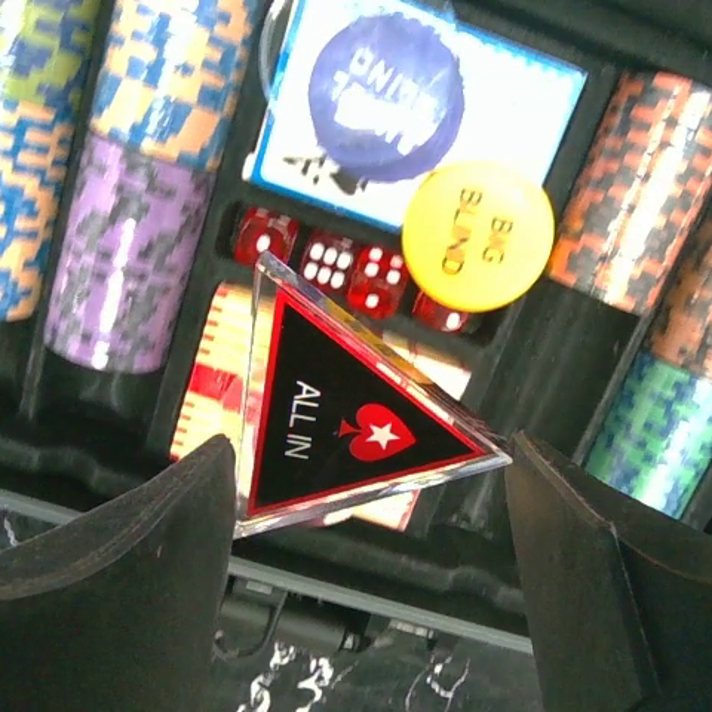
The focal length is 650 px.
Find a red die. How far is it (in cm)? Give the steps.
Position in the image: (380, 275)
Opposite edges: (354, 273), (402, 292)
Size in the image = √((402 − 354)² + (292 − 273)²) = 52 px
Physical size ≈ 1.8 cm
Distance = focal length × physical size / size in the image = 650 × 1.8 / 52 = 22.5 cm
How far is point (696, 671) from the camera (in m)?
0.060
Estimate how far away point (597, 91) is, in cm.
20.0
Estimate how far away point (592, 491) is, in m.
0.103
